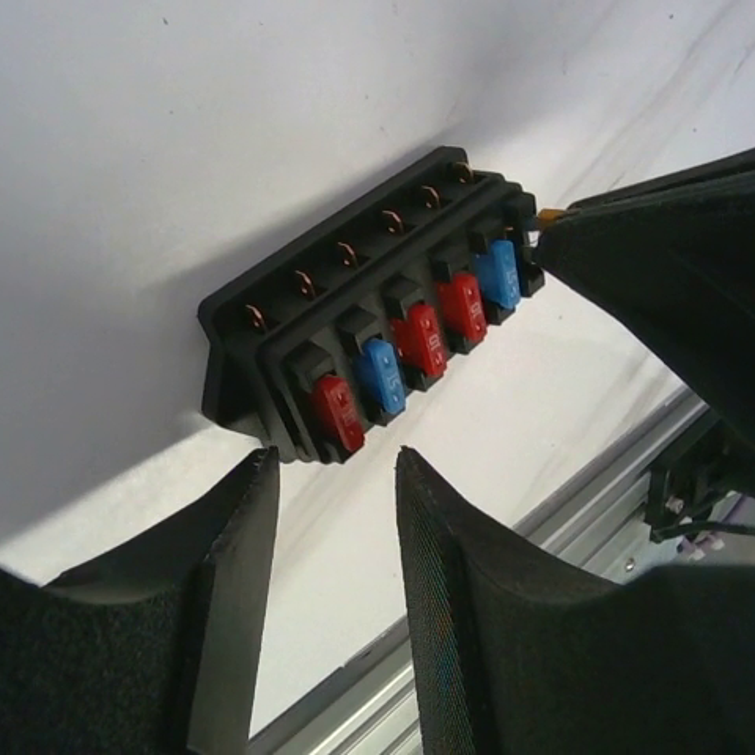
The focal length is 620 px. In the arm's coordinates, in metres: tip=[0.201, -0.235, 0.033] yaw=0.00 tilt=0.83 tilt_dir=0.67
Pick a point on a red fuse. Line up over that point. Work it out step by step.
Red fuse: at (331, 394)
Where the gripper would land: (311, 454)
Offset right in the image ≈ -0.001 m
Offset up in the image ≈ 0.019 m
Image right, in the arm's axes = (cos(yaw), sin(yaw)) = (cos(0.00), sin(0.00)) = (1.000, 0.000)
Image up, in the arm's axes = (-sin(yaw), cos(yaw)) = (0.000, 1.000)
Move = offset right · image right + offset up · image up = -0.001 · (1.000, 0.000) + 0.019 · (0.000, 1.000) = (-0.001, 0.019) m
Target = tip + move = (0.201, -0.235) + (-0.001, 0.019) = (0.200, -0.216) m
Distance to move = √((-0.001)² + 0.019²) = 0.019 m
Lined up already (within 0.02 m)? 0.019 < 0.02, so yes
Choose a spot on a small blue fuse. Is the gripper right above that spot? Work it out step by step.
Small blue fuse: at (376, 368)
Where the gripper would land: (311, 454)
Offset right in the image ≈ 0.011 m
Offset up in the image ≈ 0.022 m
Image right, in the arm's axes = (cos(yaw), sin(yaw)) = (cos(0.00), sin(0.00)) = (1.000, 0.000)
Image up, in the arm's axes = (-sin(yaw), cos(yaw)) = (0.000, 1.000)
Move = offset right · image right + offset up · image up = 0.011 · (1.000, 0.000) + 0.022 · (0.000, 1.000) = (0.011, 0.022) m
Target = tip + move = (0.201, -0.235) + (0.011, 0.022) = (0.212, -0.213) m
Distance to move = √(0.011² + 0.022²) = 0.025 m
Lined up (within 0.02 m)? 0.025 ≥ 0.02, so no
